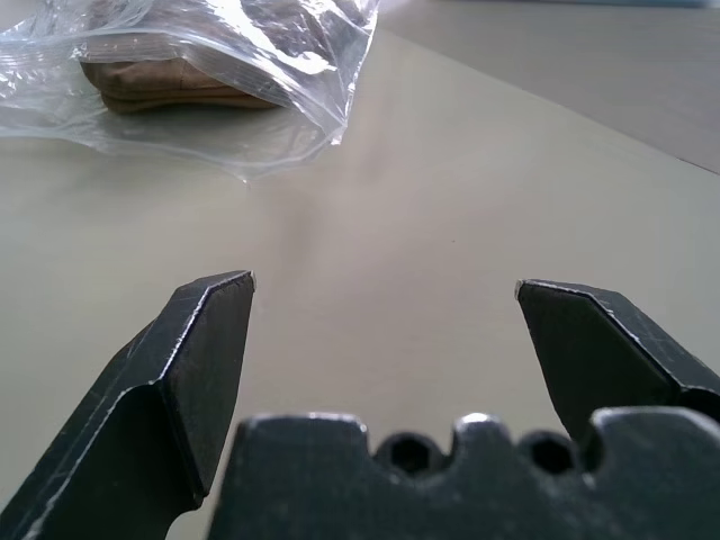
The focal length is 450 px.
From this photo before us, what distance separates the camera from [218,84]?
0.859 ft

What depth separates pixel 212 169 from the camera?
248mm

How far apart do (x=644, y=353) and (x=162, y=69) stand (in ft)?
0.92

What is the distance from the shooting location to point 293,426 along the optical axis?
53 millimetres

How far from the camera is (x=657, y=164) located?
9.46 inches

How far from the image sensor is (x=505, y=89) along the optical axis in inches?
11.75

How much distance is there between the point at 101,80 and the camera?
26.1 centimetres

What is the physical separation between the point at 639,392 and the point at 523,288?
0.126ft

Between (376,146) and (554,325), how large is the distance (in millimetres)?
190

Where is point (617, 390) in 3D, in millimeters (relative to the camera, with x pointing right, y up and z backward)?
(41, -19, -69)

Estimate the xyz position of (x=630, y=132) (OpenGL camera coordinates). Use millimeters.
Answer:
(163, 81, -260)

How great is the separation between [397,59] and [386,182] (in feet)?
0.47

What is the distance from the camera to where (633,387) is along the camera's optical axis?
0.07 metres

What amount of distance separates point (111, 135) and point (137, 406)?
26.4 cm

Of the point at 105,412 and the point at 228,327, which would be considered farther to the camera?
the point at 228,327

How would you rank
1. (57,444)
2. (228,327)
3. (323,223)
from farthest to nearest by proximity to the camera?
1. (323,223)
2. (228,327)
3. (57,444)

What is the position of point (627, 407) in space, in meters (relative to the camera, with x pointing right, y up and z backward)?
(0.041, -0.021, -0.066)

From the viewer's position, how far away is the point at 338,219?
8.66 inches

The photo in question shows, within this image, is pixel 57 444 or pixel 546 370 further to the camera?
pixel 546 370

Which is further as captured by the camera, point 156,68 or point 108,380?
point 156,68

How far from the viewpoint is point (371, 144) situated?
0.26 meters

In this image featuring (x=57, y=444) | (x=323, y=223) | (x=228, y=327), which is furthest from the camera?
(x=323, y=223)

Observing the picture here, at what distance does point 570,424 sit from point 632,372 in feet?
0.07
